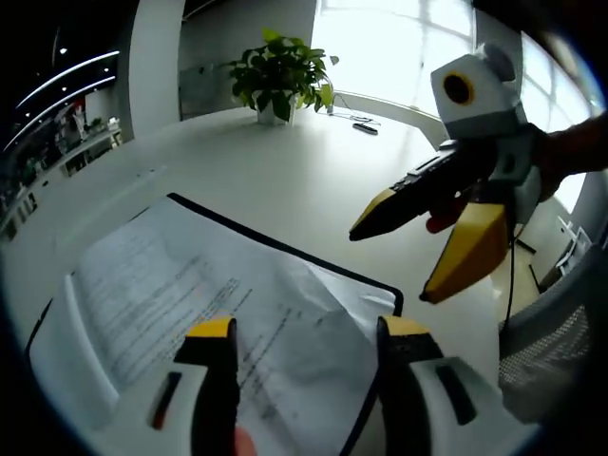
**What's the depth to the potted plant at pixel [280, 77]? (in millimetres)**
474 mm.

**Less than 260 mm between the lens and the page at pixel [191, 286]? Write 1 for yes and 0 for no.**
1

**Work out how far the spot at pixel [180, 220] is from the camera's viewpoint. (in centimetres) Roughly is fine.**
20 cm.

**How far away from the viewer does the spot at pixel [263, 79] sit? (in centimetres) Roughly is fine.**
48 cm.

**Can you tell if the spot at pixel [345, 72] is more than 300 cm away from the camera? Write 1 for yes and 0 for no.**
0

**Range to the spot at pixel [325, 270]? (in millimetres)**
162 mm.

